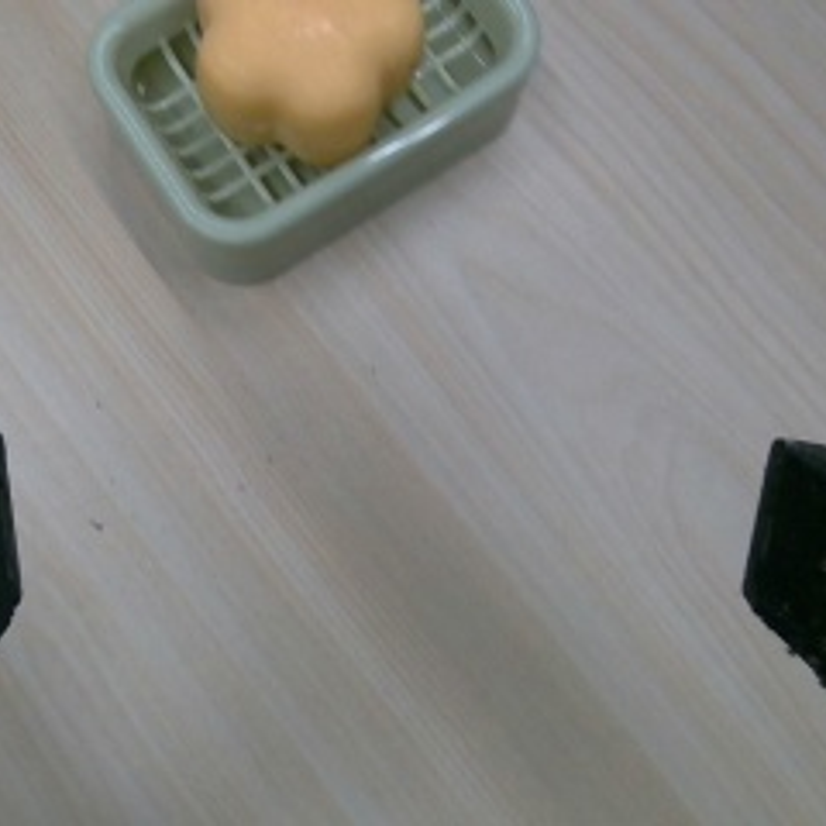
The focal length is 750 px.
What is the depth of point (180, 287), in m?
0.241
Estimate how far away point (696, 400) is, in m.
0.237
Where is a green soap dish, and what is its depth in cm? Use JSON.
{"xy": [266, 208], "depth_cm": 22.8}
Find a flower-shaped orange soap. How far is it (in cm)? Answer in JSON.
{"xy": [304, 60], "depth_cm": 19.6}
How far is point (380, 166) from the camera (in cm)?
21.4
